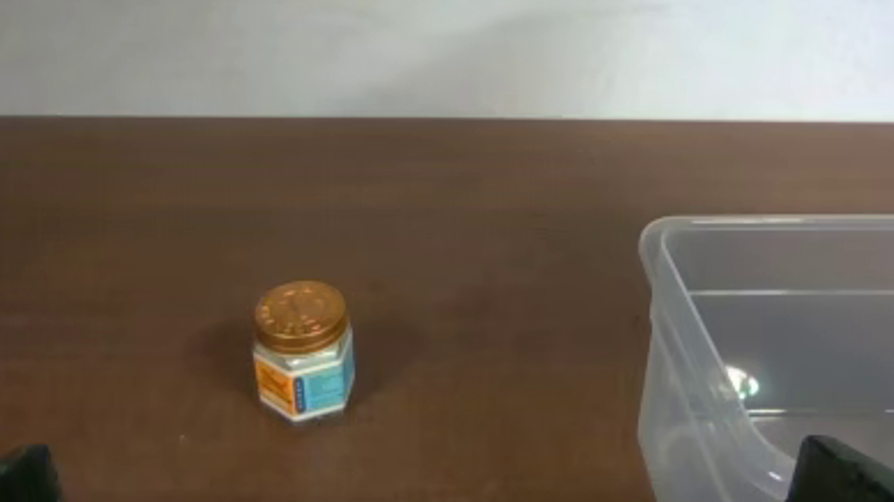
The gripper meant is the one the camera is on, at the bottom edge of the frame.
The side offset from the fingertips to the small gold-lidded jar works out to 55 mm to the left.
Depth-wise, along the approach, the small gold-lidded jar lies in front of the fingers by 193 mm.
